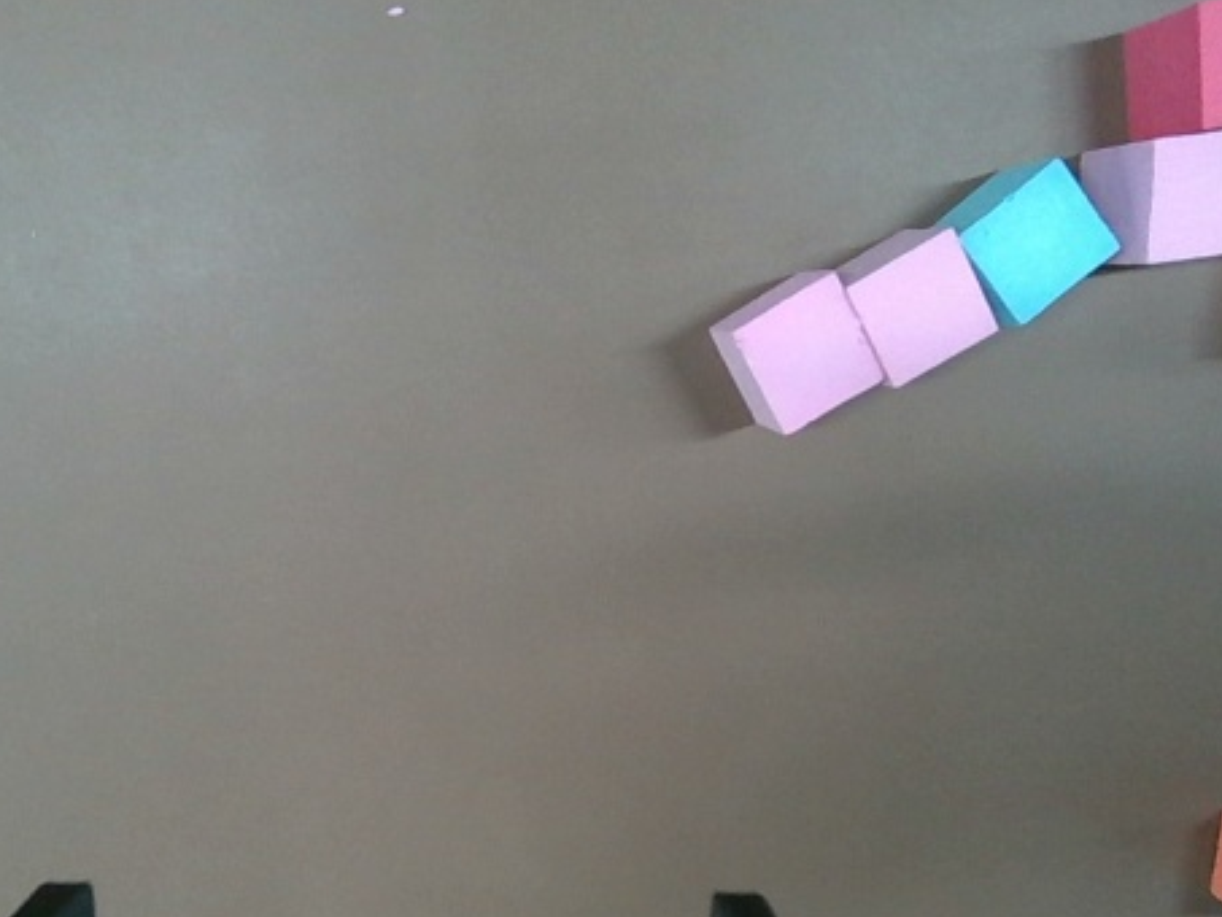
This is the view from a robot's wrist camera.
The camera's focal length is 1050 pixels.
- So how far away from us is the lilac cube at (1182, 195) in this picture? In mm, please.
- 520 mm.
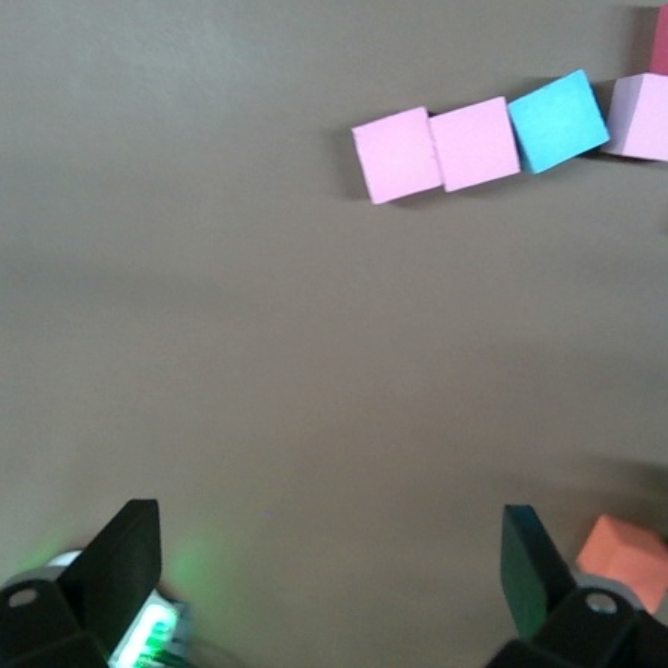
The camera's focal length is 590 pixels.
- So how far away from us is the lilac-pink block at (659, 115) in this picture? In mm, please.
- 441 mm.
